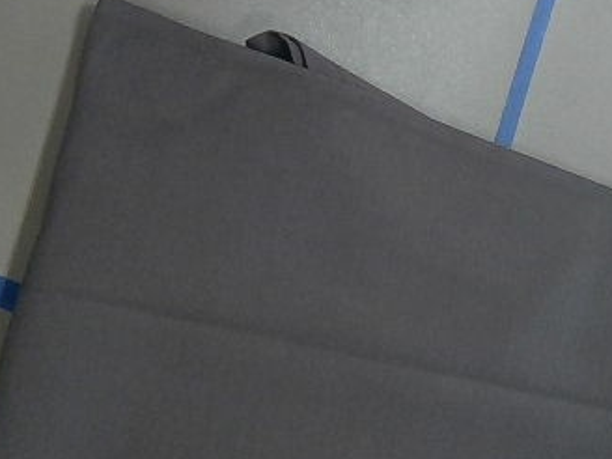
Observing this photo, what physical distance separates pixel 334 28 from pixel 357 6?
0.051ft

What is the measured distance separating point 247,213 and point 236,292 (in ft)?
0.101

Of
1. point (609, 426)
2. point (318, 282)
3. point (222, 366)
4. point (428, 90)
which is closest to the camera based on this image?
point (222, 366)

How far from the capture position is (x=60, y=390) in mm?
299

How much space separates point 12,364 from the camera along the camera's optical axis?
0.292 m

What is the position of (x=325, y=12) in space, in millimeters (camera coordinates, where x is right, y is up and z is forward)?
(8, 90, 361)

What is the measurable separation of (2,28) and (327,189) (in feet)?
0.449

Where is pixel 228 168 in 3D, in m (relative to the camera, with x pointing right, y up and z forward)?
(-0.030, 0.023, 0.335)

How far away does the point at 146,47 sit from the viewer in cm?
32.1

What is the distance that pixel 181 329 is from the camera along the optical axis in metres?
0.321

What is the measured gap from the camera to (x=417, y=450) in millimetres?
368

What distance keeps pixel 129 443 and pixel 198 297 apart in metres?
0.058

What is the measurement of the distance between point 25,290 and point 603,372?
0.917 ft

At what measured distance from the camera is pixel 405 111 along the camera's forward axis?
37.8 centimetres

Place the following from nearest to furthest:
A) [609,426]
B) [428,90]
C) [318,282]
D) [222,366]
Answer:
1. [222,366]
2. [318,282]
3. [428,90]
4. [609,426]

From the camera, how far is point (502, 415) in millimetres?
393

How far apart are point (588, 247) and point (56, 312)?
25.9 cm

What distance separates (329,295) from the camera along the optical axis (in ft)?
1.159

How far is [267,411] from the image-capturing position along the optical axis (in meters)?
0.335

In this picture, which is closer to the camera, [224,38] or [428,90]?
[224,38]

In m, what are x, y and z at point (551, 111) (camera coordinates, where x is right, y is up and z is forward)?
(0.118, 0.057, 0.420)

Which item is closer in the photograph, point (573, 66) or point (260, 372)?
point (260, 372)
